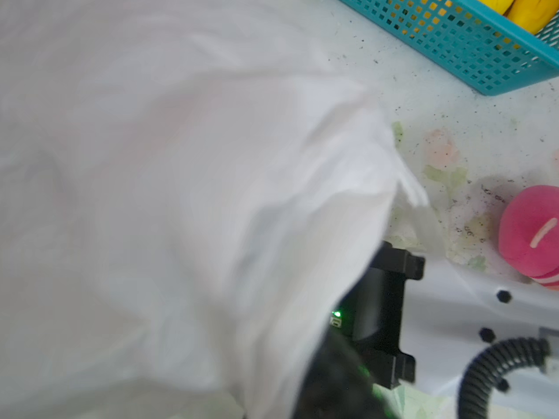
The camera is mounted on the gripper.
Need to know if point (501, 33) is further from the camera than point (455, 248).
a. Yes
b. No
b

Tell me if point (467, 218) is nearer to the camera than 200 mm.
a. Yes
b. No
b

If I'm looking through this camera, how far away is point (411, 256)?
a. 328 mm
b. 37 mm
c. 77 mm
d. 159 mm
d

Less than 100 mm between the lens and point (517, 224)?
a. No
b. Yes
a

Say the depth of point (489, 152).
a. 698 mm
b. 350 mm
b

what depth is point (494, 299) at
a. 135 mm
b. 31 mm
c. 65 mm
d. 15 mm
a

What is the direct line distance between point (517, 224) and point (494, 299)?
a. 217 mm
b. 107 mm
a

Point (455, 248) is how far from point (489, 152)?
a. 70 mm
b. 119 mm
b

